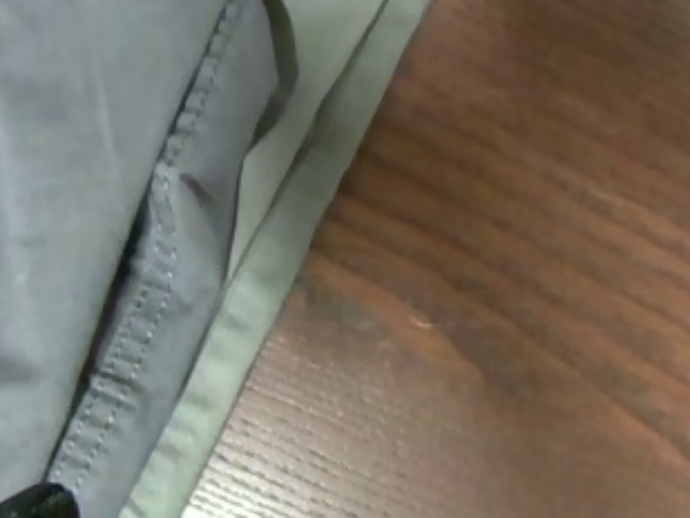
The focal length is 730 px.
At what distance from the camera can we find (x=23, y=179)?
0.642ft

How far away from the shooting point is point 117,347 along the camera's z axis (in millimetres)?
208

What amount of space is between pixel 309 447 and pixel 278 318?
0.040 m

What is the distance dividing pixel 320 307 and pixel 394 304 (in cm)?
2.2

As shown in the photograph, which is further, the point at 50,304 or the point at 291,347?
the point at 291,347

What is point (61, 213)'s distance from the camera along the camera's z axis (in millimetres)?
194

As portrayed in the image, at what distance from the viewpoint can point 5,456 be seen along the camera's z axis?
0.195 m

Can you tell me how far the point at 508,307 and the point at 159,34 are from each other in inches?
4.92

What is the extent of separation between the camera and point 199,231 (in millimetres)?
197

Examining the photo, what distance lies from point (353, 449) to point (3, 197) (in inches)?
4.65

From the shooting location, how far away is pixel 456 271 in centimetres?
22.2

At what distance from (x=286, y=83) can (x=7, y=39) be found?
0.072 m

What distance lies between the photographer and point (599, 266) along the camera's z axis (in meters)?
0.221

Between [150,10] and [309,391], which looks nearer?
[150,10]

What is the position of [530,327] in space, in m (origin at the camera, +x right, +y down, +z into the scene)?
(0.058, 0.021, 0.220)

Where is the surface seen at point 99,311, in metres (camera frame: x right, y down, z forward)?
(-0.063, 0.014, 0.197)

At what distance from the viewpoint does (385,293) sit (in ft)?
0.728

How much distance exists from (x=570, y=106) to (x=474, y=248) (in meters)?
0.055

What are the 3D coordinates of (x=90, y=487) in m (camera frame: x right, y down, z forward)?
(-0.068, 0.062, 0.205)

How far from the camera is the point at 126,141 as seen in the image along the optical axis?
193mm

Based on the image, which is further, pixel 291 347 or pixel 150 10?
pixel 291 347
